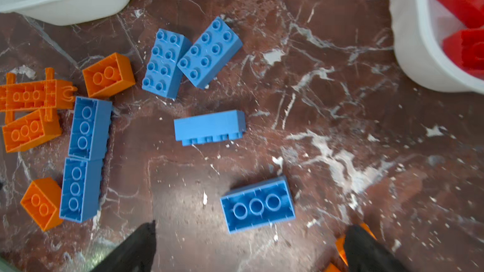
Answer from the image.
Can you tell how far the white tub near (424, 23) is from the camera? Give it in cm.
about 13.1cm
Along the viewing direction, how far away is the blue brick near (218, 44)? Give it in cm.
about 21.0cm
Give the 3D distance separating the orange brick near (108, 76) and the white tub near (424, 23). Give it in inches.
about 11.3in
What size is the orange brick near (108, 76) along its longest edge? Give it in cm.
about 5.5cm
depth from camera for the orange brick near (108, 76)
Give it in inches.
about 9.3in
